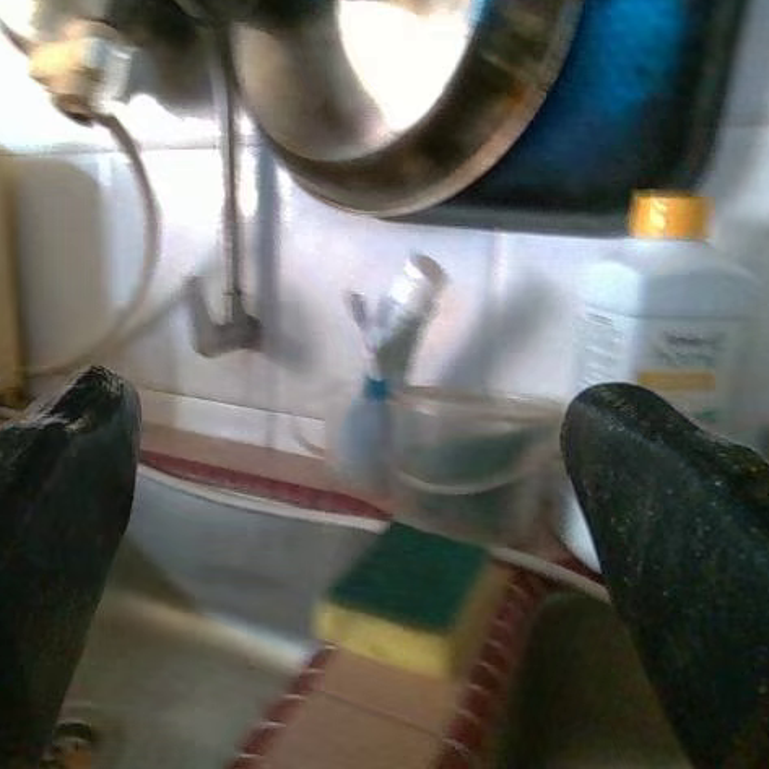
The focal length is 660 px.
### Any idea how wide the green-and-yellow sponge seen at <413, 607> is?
3.1 inches

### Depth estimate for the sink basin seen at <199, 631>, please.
22.5 inches

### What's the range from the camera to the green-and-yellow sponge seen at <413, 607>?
13.0 inches

